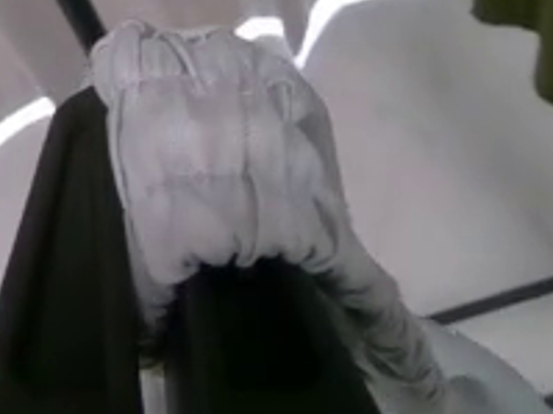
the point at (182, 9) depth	1.52 m
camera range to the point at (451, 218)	1.38 m
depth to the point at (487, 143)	1.43 m
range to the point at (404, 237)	1.38 m
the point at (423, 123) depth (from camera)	1.47 m
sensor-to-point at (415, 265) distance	1.36 m
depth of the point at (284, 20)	1.58 m
